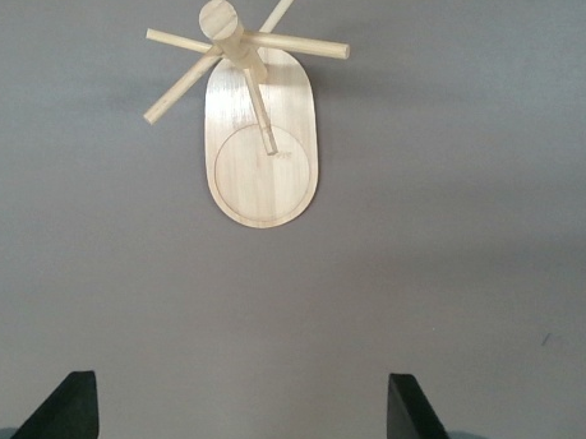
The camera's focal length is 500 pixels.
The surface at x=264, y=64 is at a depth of 58.4 cm.
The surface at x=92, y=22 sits 58.4 cm from the camera.
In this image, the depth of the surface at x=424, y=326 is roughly 64.4 cm.
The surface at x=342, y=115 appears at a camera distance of 60.2 cm.
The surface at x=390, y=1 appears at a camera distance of 58.1 cm.
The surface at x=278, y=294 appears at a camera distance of 63.8 cm.
